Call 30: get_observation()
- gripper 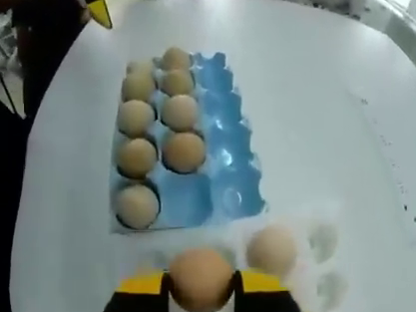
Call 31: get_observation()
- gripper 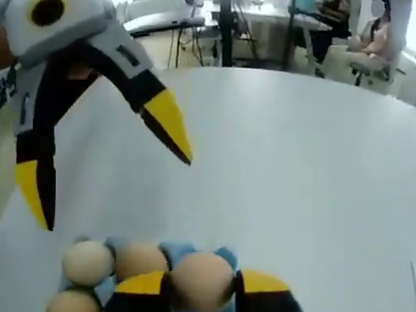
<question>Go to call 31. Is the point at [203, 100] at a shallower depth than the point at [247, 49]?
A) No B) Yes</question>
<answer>B)</answer>
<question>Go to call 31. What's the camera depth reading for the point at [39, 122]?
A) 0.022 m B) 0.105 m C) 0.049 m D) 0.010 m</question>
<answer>B)</answer>
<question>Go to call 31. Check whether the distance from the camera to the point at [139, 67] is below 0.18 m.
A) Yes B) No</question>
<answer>A)</answer>
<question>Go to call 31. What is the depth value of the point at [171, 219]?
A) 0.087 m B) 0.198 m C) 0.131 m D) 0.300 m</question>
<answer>B)</answer>
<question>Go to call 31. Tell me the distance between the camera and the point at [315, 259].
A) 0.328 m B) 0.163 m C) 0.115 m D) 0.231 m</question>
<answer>B)</answer>
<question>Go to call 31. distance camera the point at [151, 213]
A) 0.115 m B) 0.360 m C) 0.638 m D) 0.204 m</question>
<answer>D)</answer>
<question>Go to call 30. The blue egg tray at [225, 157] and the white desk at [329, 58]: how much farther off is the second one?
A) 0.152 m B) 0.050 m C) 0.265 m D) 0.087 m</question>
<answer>A)</answer>
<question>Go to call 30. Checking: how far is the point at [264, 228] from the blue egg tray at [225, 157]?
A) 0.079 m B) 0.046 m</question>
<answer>A)</answer>
